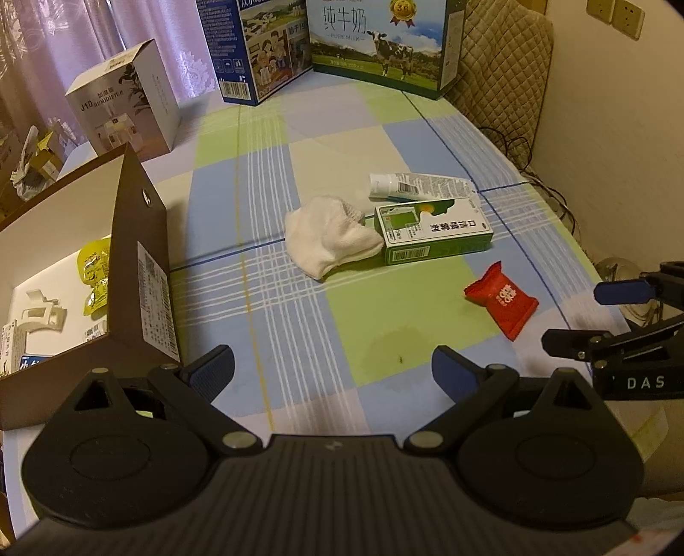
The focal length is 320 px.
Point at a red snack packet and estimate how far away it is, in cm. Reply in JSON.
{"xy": [501, 303], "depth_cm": 24.8}
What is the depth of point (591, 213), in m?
0.65
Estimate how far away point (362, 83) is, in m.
0.51
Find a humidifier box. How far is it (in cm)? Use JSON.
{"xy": [124, 103], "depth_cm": 33.9}
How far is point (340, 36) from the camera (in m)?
0.46
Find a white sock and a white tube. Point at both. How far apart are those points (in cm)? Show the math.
White sock: pixel (331, 238), depth ≈ 27.2 cm
White tube: pixel (417, 185), depth ≈ 34.0 cm
Difference in the image plane ≈ 11.6 cm
Depth difference = 34.0 − 27.2 = 6.8 cm
Straight-line distance = √(difference in the image plane² + depth difference²) = √(11.6² + 6.8²) = 13.4 cm
